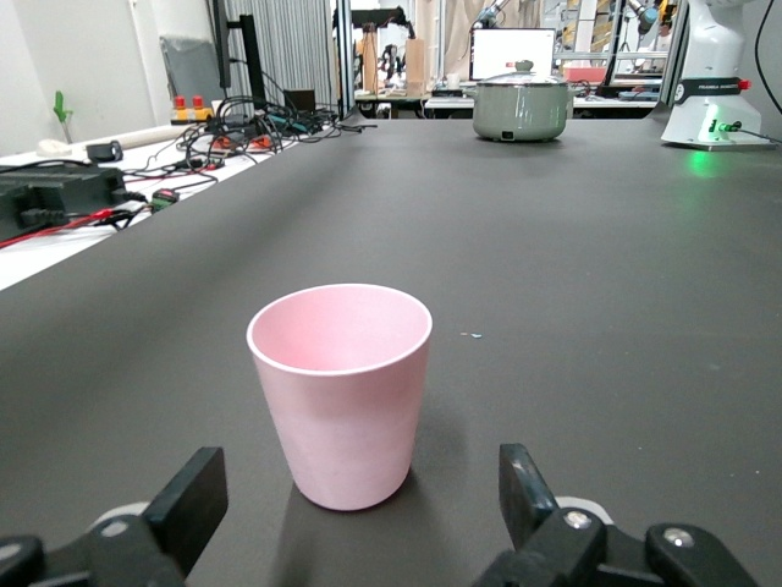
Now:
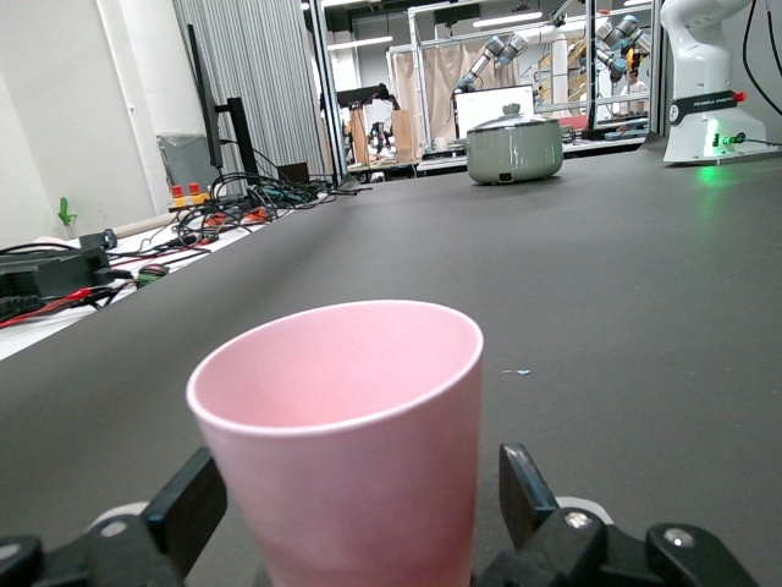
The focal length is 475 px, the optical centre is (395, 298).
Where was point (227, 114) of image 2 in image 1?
[238, 31]
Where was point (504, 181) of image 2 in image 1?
[505, 139]
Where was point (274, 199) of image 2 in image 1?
[279, 128]
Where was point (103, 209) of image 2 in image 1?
[100, 109]
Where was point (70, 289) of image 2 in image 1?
[92, 207]
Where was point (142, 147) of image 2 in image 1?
[143, 47]
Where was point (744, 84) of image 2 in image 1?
[751, 73]
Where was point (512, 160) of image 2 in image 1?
[516, 119]
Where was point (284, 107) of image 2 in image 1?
[295, 20]
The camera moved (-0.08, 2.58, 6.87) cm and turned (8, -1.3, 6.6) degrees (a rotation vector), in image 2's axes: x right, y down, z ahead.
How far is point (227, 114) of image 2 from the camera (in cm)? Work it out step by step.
Same point in image 1: (238, 31)
Lens distortion: small
Without the rotation = (238, 31) rotated by (-8, 1.3, -6.6) degrees = (235, 131)
Parallax in y = 131 - 114 = 17 px
Pixels from centre = 131 - 298 = -167 px
Depth = (focal length * move down - pixels from centre * move ahead) / parallax = (475 * 2.58 - (-167) * 6.87) / 17 = (1225.5 - (-1147.29)) / 17 = 2372.79 / 17 = 139.6 cm
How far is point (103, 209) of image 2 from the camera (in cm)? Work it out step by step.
Same point in image 1: (100, 109)
Lens distortion: small
Without the rotation = (100, 109) rotated by (-8, 1.3, -6.6) degrees = (111, 216)
Parallax in x = 111 - 103 = 8 px, too small to triangulate
Depth by eye ≈ 259.9 cm
